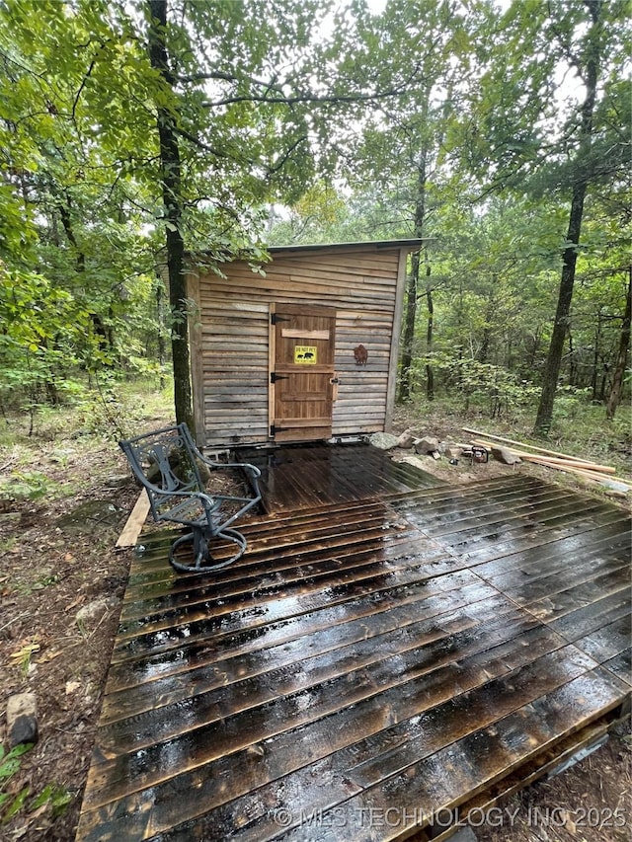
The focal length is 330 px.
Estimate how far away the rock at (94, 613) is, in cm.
199.1
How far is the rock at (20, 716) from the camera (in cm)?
136.2
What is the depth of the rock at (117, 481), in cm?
377.0
